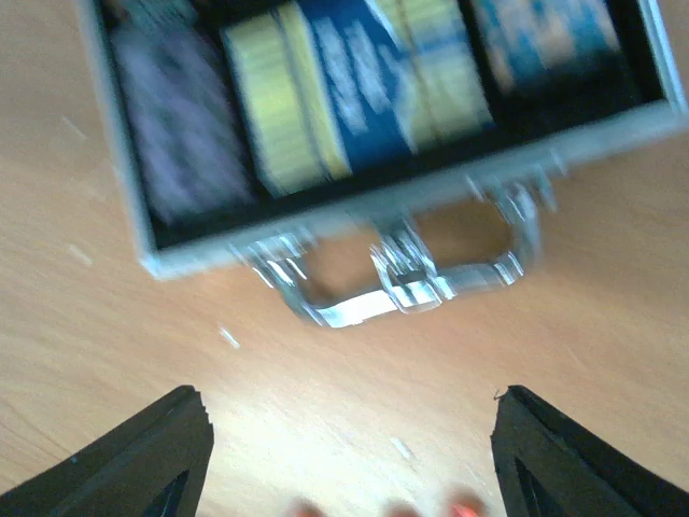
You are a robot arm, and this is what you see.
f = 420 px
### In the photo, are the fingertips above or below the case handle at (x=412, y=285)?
below

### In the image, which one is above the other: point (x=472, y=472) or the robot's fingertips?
the robot's fingertips

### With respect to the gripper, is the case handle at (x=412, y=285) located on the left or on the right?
right

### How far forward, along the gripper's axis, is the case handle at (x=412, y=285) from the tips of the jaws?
3.1 inches

